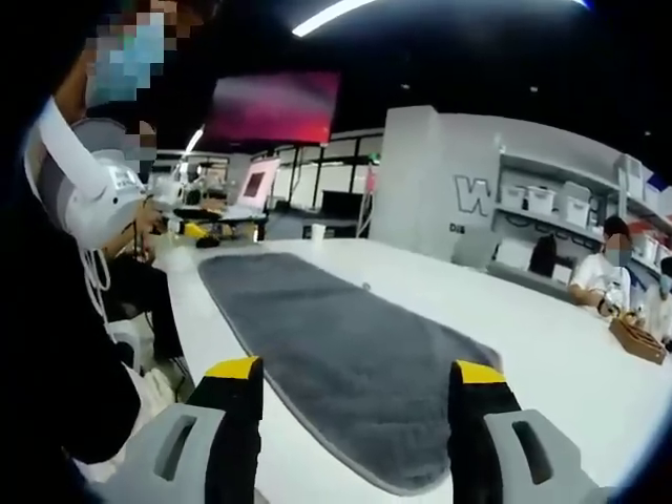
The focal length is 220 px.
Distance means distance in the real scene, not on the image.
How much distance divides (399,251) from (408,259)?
0.196 meters

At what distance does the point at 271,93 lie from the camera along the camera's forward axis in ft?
2.267

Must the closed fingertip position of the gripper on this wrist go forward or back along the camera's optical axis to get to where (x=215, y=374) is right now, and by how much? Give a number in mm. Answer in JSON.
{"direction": "back", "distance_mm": 50}

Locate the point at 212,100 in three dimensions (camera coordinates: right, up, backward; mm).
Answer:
(-618, 743, -679)

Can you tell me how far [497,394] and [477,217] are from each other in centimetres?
287.1

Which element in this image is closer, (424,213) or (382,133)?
(424,213)

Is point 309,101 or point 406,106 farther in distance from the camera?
point 406,106

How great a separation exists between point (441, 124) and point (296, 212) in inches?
94.88

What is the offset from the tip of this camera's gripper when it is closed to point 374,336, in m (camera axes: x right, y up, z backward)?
(0.032, -0.065, -0.221)

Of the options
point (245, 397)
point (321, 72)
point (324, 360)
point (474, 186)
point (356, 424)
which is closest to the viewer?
point (245, 397)

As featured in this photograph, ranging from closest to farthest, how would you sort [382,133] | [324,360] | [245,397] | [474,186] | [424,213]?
[245,397] → [324,360] → [474,186] → [424,213] → [382,133]

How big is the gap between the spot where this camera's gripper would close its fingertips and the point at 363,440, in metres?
0.114

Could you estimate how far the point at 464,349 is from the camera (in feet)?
1.071

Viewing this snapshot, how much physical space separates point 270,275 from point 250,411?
506 millimetres

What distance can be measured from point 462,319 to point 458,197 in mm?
2562

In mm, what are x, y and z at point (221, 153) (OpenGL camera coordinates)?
(-3336, 2865, -4711)

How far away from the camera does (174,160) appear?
13.274 ft

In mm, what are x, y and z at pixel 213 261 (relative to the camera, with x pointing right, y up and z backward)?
(-390, 1, -570)

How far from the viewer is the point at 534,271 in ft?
5.604

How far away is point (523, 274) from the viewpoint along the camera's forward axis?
63.69 inches

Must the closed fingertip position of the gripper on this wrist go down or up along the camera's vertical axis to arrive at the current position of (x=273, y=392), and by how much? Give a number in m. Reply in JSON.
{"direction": "down", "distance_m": 0.088}

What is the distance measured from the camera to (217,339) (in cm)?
27.0

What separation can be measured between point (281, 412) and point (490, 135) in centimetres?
320.9

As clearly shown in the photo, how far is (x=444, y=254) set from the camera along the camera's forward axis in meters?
2.734

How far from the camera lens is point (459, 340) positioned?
1.157 ft

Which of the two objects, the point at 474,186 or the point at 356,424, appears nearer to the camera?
the point at 356,424

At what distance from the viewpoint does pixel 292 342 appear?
0.298m
